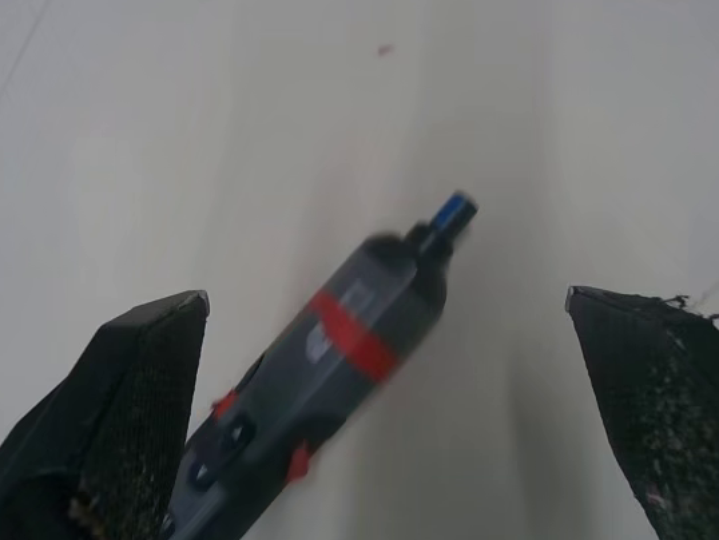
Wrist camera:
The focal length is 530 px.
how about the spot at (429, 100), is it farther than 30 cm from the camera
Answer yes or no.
No
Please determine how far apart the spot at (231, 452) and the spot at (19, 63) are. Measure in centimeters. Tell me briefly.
28.9 cm or so.
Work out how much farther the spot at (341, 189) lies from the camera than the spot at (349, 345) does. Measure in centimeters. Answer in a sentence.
Depth difference is 4.8 cm.
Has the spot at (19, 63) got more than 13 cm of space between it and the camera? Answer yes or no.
Yes
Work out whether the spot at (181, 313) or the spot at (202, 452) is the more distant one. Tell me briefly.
Farther: the spot at (202, 452)
